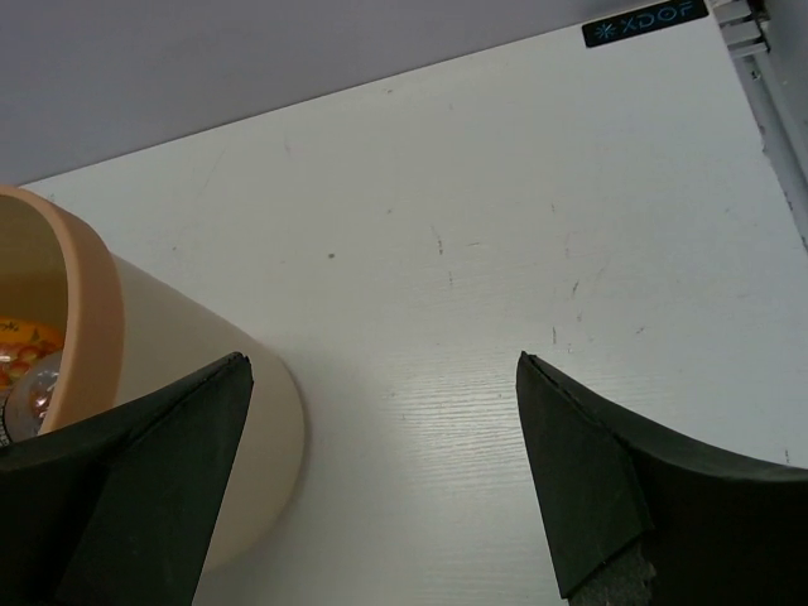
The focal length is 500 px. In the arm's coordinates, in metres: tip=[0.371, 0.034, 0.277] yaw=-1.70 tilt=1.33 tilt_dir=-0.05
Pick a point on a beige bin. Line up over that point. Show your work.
Beige bin: at (135, 335)
Spot straight below the gripper: (506, 468)
Offset right in the image ≈ -0.153 m
Offset up in the image ≈ 0.045 m
Image right, in the arm's axes = (cos(yaw), sin(yaw)) = (cos(-1.70), sin(-1.70)) = (-0.129, -0.992)
Image up, in the arm's axes = (-sin(yaw), cos(yaw)) = (0.992, -0.129)
Move = offset right × image right + offset up × image up = -0.153 × (-0.129, -0.992) + 0.045 × (0.992, -0.129) = (0.064, 0.146) m
Target = tip + move = (0.371, 0.034) + (0.064, 0.146) = (0.435, 0.180) m
Length of the move = √(0.064² + 0.146²) = 0.159 m
Lined up before the move (within 0.02 m)? 0.159 ≥ 0.02, so no
